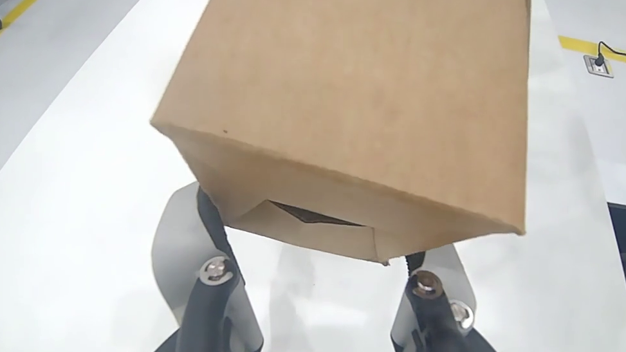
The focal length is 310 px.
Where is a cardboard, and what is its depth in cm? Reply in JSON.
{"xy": [344, 100], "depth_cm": 7.1}
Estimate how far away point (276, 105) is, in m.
0.068
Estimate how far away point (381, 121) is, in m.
0.070
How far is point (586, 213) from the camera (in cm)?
29.3
